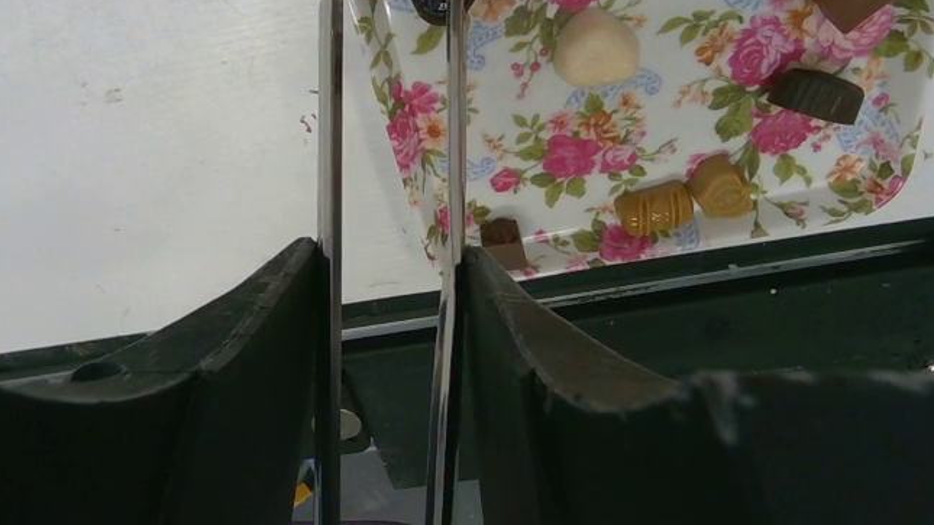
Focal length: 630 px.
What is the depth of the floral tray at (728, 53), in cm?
24.3
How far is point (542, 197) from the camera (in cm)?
29.3
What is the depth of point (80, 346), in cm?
36.2
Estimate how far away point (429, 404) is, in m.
0.379
